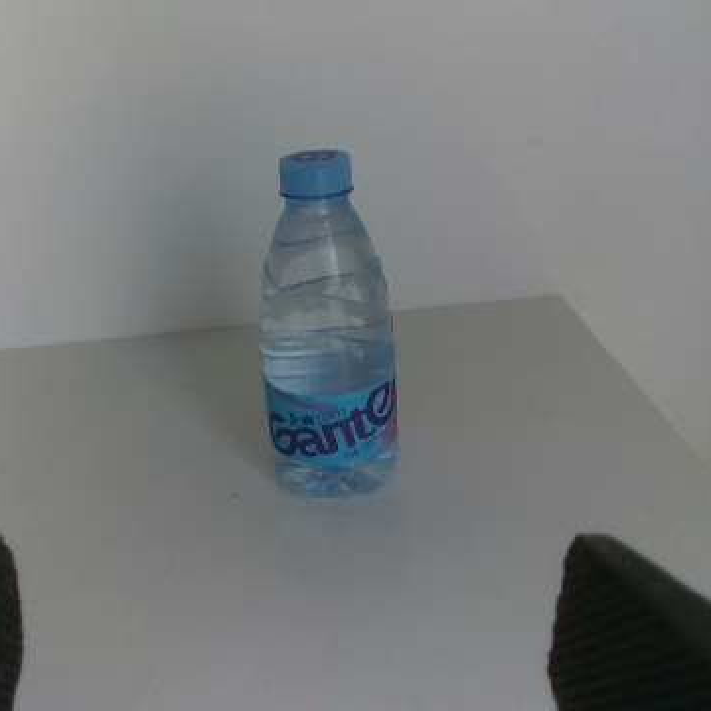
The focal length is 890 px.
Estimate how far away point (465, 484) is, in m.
0.439
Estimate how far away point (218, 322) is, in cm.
64.9
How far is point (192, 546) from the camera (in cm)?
41.5
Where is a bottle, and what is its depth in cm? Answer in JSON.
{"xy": [328, 348], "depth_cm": 40.6}
